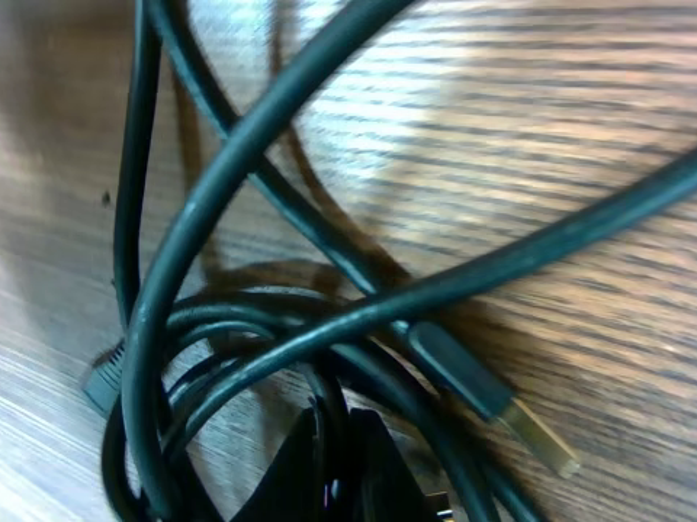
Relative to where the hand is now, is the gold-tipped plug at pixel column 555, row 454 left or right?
Right

